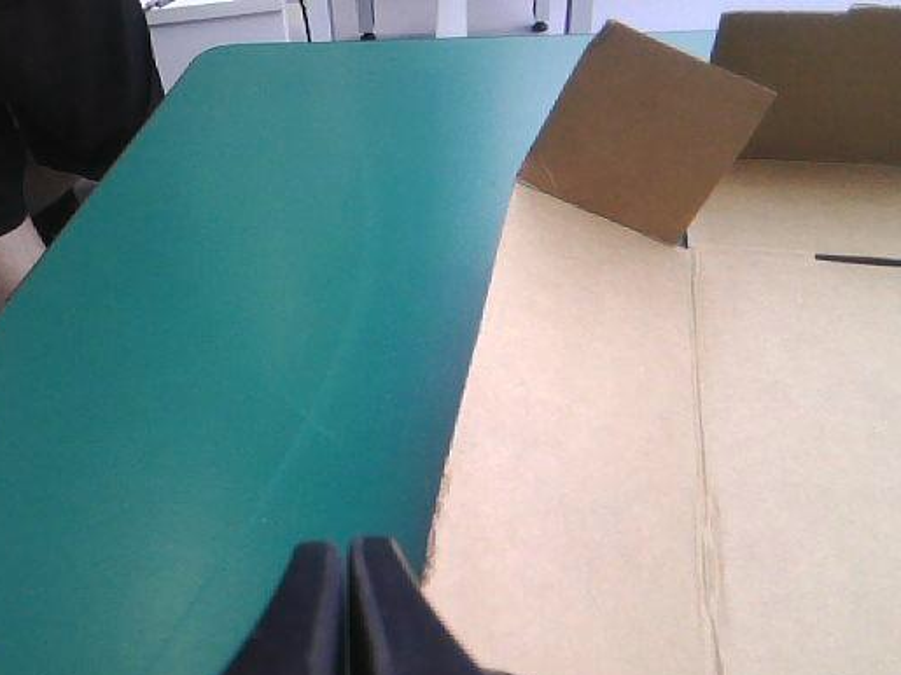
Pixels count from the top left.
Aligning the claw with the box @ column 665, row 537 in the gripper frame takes 4.9 in right and 3.9 in down.
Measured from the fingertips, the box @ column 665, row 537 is 9.5 in away.
